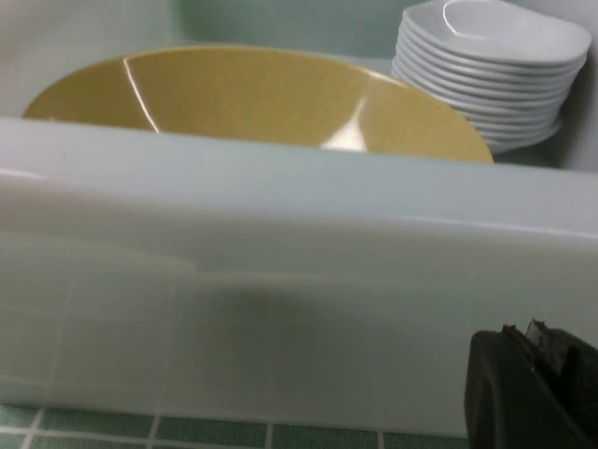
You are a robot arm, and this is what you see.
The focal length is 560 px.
From where the picture was taken, the spot at pixel (527,267) is about 12.8 centimeters away.
Looking at the spot at pixel (306,305) and the spot at pixel (535,204), what sits nearer the lens is the spot at pixel (535,204).
The spot at pixel (12,188) and the spot at pixel (466,325) differ in depth, and the closer of them is the spot at pixel (12,188).
Out of the spot at pixel (58,396) and the spot at pixel (418,92), the one further from the camera is the spot at pixel (418,92).
